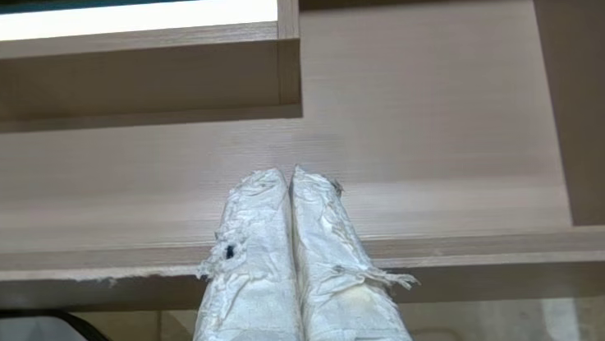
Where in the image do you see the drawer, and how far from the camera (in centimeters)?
(435, 158), 54.3 centimeters

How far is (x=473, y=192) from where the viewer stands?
0.533 meters

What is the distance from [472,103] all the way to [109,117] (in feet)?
1.226

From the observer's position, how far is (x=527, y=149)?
1.799ft

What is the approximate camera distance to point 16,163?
52.6cm

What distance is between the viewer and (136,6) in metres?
0.641

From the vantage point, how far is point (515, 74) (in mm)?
574

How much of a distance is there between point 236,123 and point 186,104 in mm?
54

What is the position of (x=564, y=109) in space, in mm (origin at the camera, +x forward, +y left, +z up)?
(540, -247, 56)

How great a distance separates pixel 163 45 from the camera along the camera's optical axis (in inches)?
17.40

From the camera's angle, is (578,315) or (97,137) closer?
(97,137)

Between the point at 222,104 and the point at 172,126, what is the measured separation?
56 millimetres

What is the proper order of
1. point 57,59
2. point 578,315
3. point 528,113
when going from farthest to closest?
point 578,315
point 528,113
point 57,59

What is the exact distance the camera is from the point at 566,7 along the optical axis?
1.773 ft

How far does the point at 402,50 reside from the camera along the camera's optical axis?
1.909 ft

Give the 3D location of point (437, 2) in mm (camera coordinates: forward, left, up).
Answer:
(601, -142, 177)

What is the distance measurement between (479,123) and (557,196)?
10.1 cm
